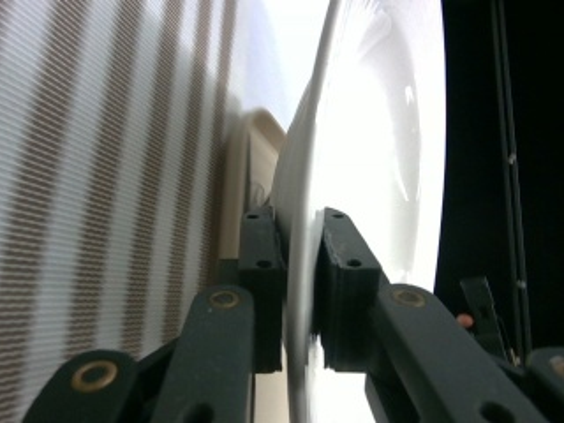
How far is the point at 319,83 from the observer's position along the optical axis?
0.076 m

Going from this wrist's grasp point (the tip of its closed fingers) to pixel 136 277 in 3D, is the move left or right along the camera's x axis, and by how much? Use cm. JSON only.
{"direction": "left", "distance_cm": 5.6}

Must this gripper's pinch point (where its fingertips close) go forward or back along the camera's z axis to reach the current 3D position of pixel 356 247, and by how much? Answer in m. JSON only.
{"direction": "back", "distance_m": 0.032}

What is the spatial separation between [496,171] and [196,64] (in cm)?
124.8

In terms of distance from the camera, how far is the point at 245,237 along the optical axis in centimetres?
8.9

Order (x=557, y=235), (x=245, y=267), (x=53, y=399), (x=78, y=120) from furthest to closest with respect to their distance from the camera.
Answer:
(x=557, y=235) → (x=78, y=120) → (x=245, y=267) → (x=53, y=399)

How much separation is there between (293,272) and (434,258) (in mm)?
169

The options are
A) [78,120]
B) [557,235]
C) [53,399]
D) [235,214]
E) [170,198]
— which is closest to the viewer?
[53,399]

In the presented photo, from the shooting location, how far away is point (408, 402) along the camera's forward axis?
0.064 meters

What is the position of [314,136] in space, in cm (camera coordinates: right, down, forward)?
(0.6, -1.5, 7.7)

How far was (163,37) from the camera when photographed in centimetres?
15.2

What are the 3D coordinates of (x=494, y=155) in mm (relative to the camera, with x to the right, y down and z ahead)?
(657, -173, 1221)

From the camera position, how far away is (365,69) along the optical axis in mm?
176

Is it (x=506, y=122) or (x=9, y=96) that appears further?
(x=506, y=122)

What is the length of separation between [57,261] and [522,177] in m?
1.338

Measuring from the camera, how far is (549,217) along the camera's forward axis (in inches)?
44.33

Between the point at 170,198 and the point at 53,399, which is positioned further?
the point at 170,198

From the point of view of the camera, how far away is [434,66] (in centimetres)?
19.8

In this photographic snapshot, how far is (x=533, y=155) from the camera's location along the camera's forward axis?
3.879 ft

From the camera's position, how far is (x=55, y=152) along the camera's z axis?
0.337 ft

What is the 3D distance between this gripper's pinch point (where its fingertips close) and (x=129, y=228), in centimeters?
6.0

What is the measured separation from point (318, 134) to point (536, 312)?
49.83 inches

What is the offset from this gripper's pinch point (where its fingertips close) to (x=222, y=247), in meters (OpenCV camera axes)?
(-0.033, 0.011, 0.078)

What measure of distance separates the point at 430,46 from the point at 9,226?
190 millimetres

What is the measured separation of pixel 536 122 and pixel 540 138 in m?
0.053

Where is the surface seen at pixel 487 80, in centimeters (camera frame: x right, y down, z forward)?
(66.7, -42.8, 127.8)

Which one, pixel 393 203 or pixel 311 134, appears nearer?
pixel 311 134
